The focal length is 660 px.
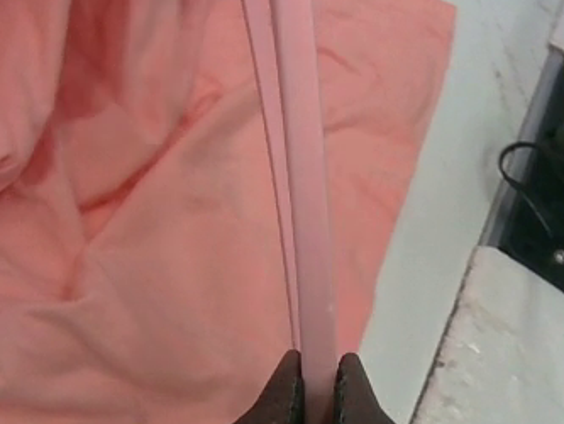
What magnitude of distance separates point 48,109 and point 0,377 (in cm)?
11.7

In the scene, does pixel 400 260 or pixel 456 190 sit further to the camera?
pixel 456 190

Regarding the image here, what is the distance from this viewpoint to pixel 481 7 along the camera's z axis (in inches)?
19.84

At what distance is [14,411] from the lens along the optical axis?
0.262 metres

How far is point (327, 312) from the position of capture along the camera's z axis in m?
0.130

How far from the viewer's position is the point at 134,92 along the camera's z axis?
34.4 centimetres

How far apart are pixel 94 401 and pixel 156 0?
0.205 metres

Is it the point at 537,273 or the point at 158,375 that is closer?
the point at 158,375

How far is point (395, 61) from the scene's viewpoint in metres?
0.442

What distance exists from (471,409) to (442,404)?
0.018 meters

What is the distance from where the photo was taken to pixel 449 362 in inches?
13.56

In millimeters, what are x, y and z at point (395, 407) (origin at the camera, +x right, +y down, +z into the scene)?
(58, 100, 327)

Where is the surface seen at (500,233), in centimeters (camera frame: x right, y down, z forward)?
(13.7, 1.3, 40.3)

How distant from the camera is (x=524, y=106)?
18.49 inches

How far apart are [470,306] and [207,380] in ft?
0.517

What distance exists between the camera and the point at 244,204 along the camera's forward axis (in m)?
0.351

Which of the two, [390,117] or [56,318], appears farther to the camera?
[390,117]

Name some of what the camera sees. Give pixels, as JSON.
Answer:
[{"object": "pink bar", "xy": [309, 185]}]
